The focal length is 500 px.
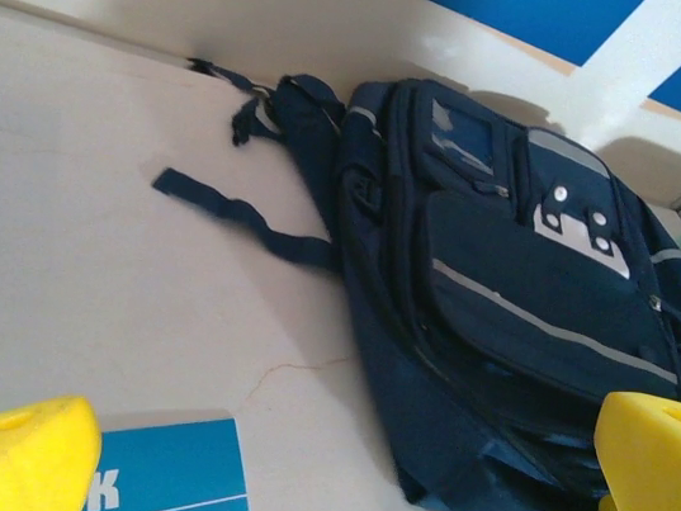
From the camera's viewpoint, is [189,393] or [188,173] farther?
[188,173]

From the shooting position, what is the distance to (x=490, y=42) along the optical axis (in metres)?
0.54

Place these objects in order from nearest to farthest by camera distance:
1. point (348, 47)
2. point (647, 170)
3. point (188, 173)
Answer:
point (188, 173) < point (348, 47) < point (647, 170)

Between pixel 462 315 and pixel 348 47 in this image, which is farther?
pixel 348 47

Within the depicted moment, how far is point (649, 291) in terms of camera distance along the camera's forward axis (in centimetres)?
47.6

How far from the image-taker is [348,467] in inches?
12.31

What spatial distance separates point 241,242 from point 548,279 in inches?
10.03

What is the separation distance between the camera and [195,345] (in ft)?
1.03

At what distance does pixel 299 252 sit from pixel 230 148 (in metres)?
0.12

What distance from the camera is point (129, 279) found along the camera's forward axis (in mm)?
319

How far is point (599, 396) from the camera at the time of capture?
35.4 cm

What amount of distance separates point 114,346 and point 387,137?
0.29m

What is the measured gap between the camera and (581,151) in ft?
1.89

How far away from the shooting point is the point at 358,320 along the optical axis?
0.34 m

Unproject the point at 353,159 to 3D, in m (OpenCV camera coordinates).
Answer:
(0.011, -0.082, 0.421)

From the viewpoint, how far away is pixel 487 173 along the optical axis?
480 millimetres

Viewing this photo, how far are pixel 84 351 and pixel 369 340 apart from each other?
0.17m

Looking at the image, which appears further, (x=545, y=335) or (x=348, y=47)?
(x=348, y=47)

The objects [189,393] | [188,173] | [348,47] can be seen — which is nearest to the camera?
[189,393]

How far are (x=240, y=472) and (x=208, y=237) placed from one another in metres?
0.16

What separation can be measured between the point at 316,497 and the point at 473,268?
19.3 centimetres

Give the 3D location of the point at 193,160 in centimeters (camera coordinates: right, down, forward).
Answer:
(-12.0, -7.8, 40.2)

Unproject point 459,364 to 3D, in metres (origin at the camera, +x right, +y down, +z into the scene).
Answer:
(0.077, 0.070, 0.326)
